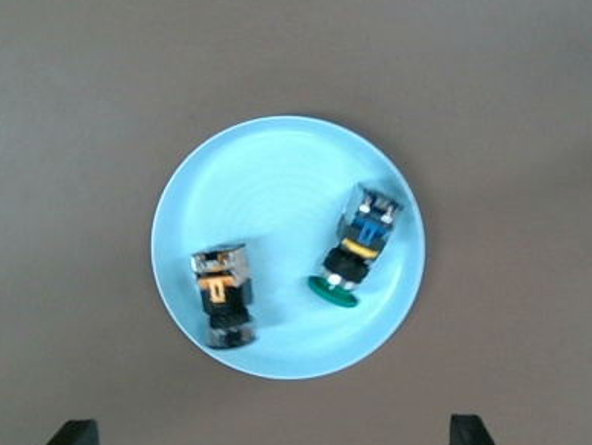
line length the green cap located at <358, 246> to point <266, 346> (cm):
11.0
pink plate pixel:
pink plate not found
